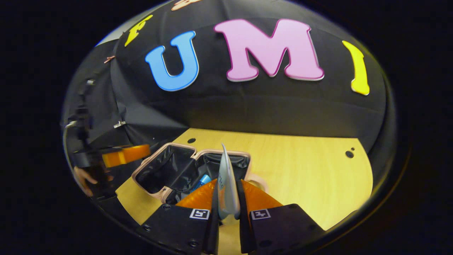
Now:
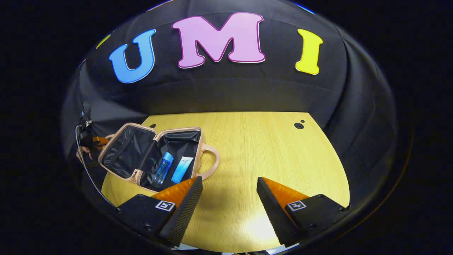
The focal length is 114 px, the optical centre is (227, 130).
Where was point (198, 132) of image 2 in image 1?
[245, 158]
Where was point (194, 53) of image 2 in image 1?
[245, 63]
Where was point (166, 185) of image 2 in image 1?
hidden
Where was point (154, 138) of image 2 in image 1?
[192, 156]
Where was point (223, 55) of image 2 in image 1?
[279, 69]
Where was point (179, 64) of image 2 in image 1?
[228, 76]
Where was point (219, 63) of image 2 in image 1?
[275, 78]
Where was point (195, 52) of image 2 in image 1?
[247, 63]
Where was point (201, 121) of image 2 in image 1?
[247, 142]
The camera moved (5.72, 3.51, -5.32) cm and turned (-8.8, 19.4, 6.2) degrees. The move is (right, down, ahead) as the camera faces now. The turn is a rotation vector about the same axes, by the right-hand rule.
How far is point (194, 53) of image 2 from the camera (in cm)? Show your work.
In image 1: (245, 63)
Lens distortion: too large to triangulate
Estimated depth ≈ 33.5 cm
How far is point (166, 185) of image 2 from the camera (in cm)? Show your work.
In image 1: hidden, so can't triangulate
Estimated depth ≈ 31.5 cm
